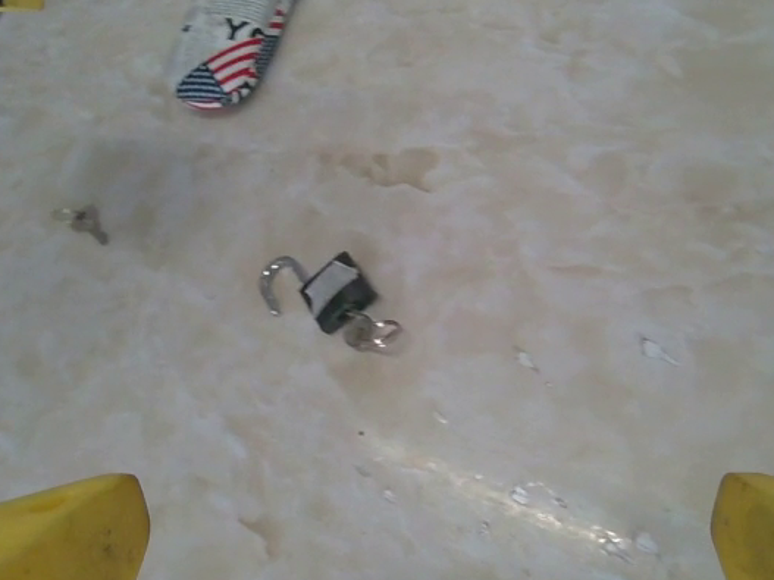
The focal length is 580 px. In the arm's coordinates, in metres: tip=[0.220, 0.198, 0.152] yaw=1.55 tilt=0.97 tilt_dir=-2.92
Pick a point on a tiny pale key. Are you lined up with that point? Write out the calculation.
Tiny pale key: at (372, 334)
Where the gripper would land if it went straight down: (557, 546)
Gap right in the picture ≈ -0.077 m
Gap up in the picture ≈ 0.094 m
Picture right, in the arm's axes = (cos(yaw), sin(yaw)) = (cos(1.55), sin(1.55)) = (0.021, 1.000)
Picture up, in the arm's axes = (-sin(yaw), cos(yaw)) = (-1.000, 0.021)
Move = gap right × picture right + gap up × picture up = -0.077 × (0.021, 1.000) + 0.094 × (-1.000, 0.021) = (-0.096, -0.075) m
Goal = tip + move = (0.220, 0.198) + (-0.096, -0.075) = (0.124, 0.123) m
Distance to move = √((-0.096)² + (-0.075)²) = 0.122 m
Lined up (within 0.02 m)? 0.122 ≥ 0.02, so no
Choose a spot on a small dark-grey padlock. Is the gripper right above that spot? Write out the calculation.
Small dark-grey padlock: at (332, 291)
Where the gripper would land if it went straight down: (557, 546)
Gap right in the picture ≈ -0.093 m
Gap up in the picture ≈ 0.114 m
Picture right, in the arm's axes = (cos(yaw), sin(yaw)) = (cos(1.55), sin(1.55)) = (0.021, 1.000)
Picture up, in the arm's axes = (-sin(yaw), cos(yaw)) = (-1.000, 0.021)
Move = gap right × picture right + gap up × picture up = -0.093 × (0.021, 1.000) + 0.114 × (-1.000, 0.021) = (-0.116, -0.091) m
Goal = tip + move = (0.220, 0.198) + (-0.116, -0.091) = (0.104, 0.107) m
Distance to move = √((-0.116)² + (-0.091)²) = 0.147 m
Lined up (within 0.02 m)? 0.147 ≥ 0.02, so no
